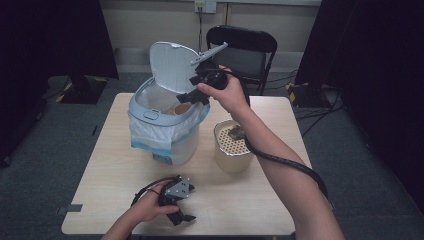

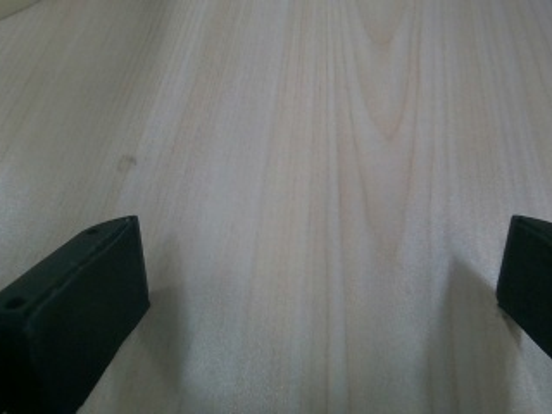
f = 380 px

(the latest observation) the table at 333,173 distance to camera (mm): 114
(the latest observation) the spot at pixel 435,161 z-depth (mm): 116
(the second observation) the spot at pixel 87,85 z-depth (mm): 132
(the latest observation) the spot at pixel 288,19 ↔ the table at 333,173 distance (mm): 73
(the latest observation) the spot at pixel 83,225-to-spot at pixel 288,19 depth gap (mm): 40
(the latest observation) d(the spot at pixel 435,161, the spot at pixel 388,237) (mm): 31
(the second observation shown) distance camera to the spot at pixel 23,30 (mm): 146
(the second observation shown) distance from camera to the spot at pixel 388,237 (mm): 105
